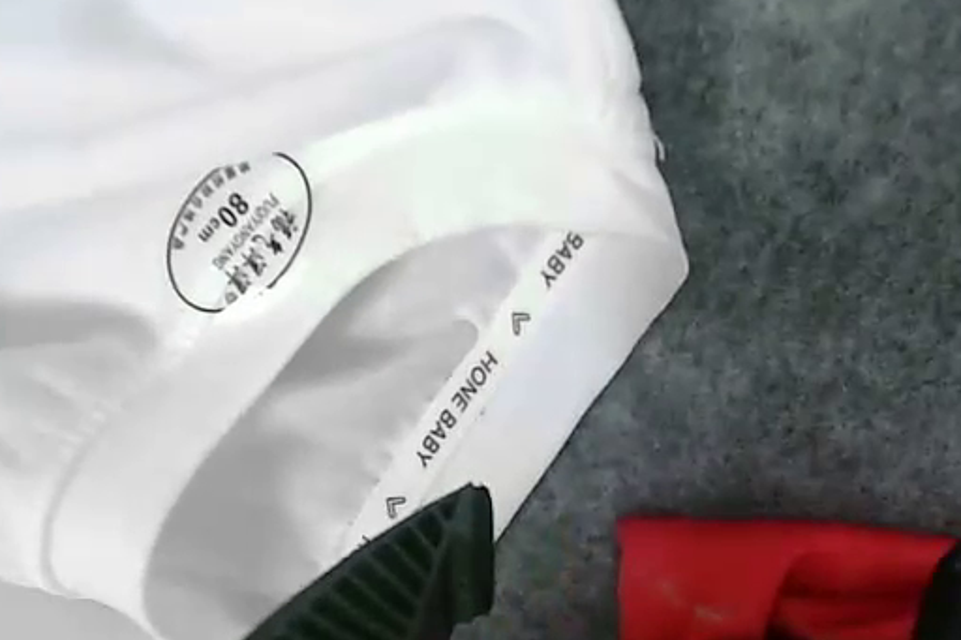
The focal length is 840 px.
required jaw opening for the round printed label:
1.3 inches
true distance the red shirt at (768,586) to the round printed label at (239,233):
5.0 inches
